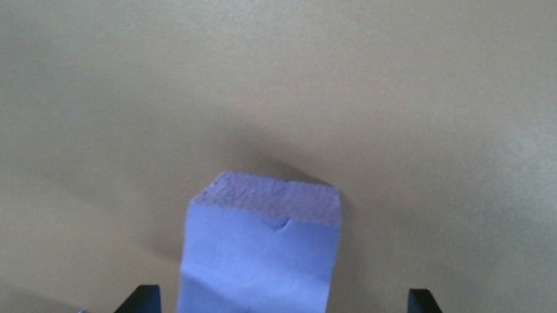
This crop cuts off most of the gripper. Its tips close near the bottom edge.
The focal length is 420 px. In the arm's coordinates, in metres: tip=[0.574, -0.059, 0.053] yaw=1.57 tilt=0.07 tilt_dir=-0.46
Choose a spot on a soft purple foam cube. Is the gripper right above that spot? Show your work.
Soft purple foam cube: at (260, 234)
Spot straight below the gripper: (285, 309)
Error right in the picture: about -0.008 m
Error up in the picture: about 0.031 m
Picture right, in the arm's axes = (cos(yaw), sin(yaw)) = (cos(1.57), sin(1.57)) = (0.001, 1.000)
Picture up, in the arm's axes = (-sin(yaw), cos(yaw)) = (-1.000, 0.001)
Move = error right * picture right + error up * picture up = -0.008 * (0.001, 1.000) + 0.031 * (-1.000, 0.001) = (-0.031, -0.008) m
New position = tip + move = (0.574, -0.059) + (-0.031, -0.008) = (0.543, -0.067) m
Distance to move = sqrt((-0.031)^2 + (-0.008)^2) = 0.032 m
Lined up (within 0.02 m)? 0.032 >= 0.02, so no
